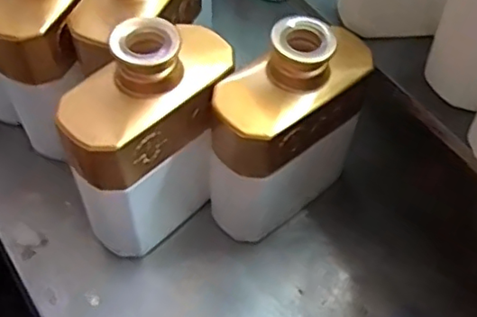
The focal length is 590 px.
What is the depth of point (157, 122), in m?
0.361
